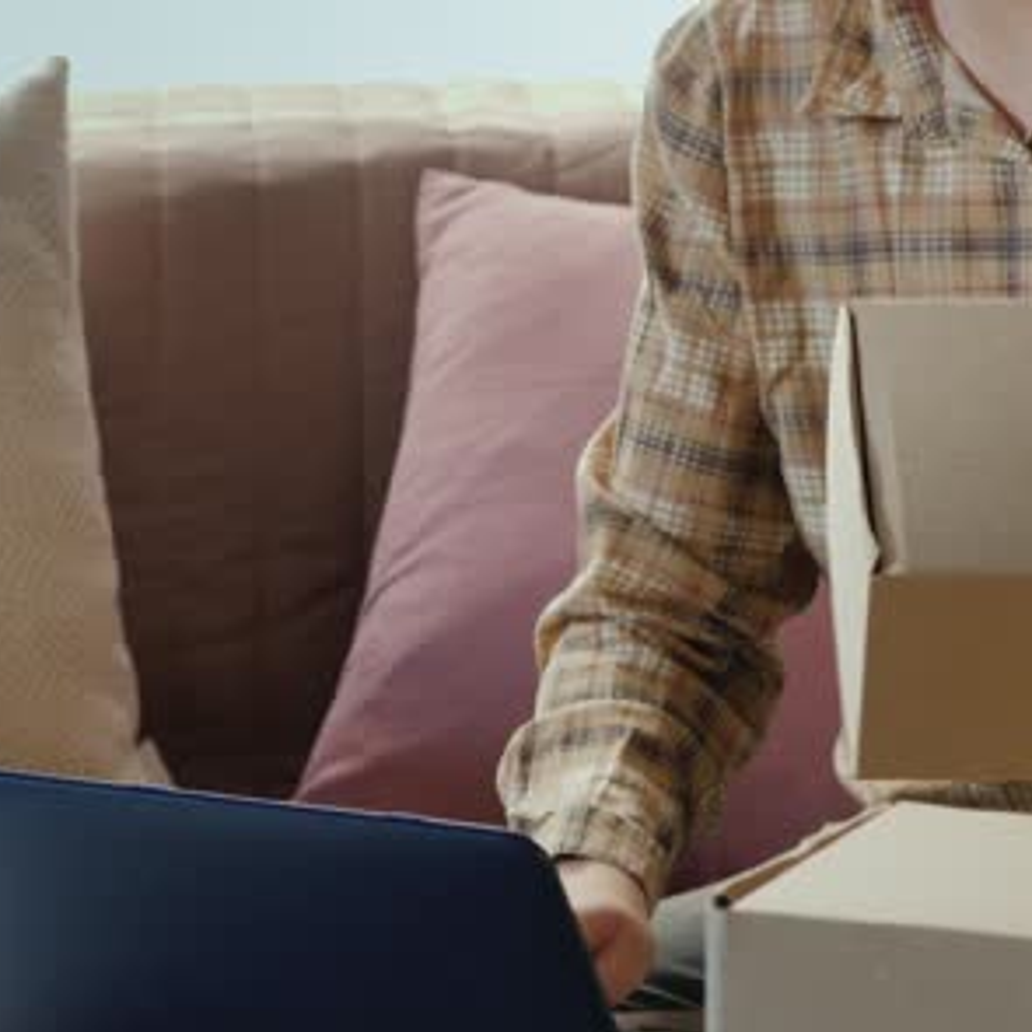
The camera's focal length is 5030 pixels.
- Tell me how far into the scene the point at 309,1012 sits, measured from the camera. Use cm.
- The point at 309,1012 lies at roughly 174.7 cm from the camera.
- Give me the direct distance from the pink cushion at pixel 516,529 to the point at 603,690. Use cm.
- The vector from the pink cushion at pixel 516,529 to the point at 603,690 has a length of 53.7 cm.
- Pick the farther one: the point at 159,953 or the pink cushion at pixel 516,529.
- Of the point at 159,953 and the pink cushion at pixel 516,529, the one farther from the camera is the pink cushion at pixel 516,529.
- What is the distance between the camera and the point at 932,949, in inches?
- The estimated depth of the point at 932,949 from the camera is 60.5 in.
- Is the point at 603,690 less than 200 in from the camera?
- yes
